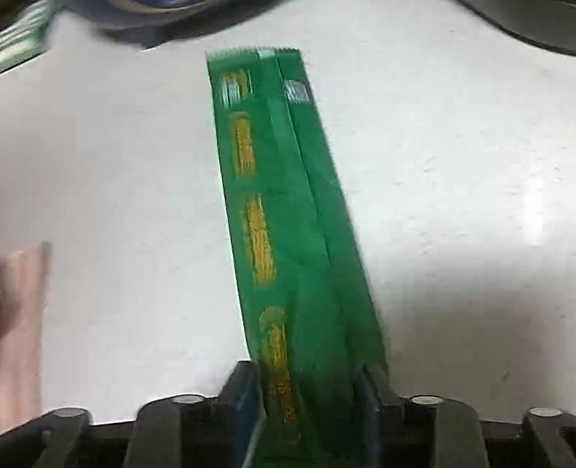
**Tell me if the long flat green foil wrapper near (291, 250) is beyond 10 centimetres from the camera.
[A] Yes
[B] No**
[A] Yes

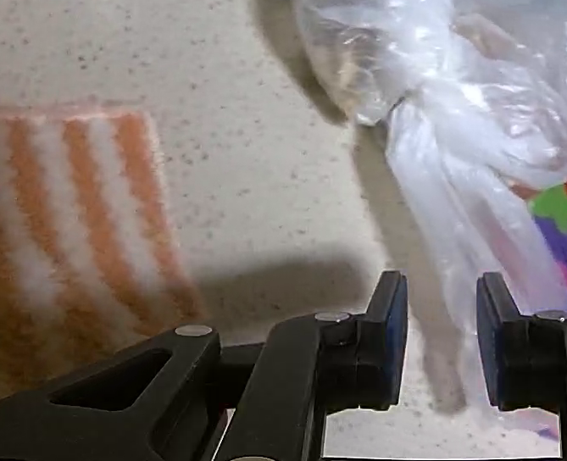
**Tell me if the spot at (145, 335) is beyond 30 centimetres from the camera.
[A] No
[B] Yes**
[A] No

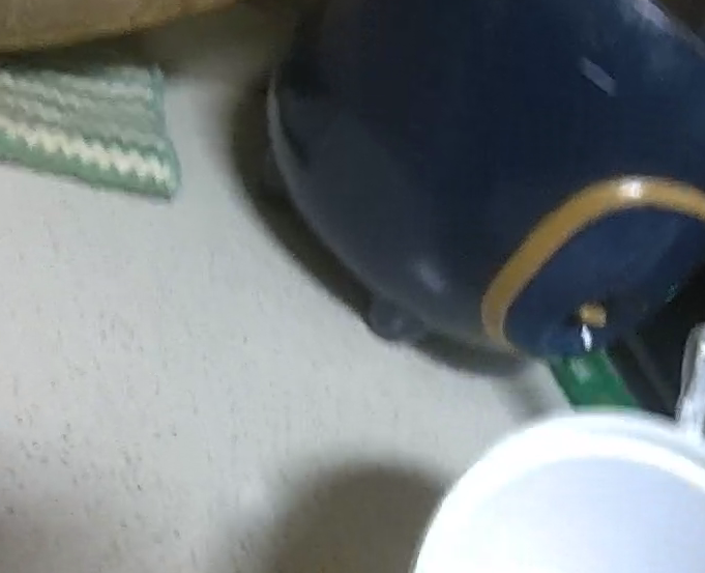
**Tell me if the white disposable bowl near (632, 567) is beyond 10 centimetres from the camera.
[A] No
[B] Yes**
[B] Yes

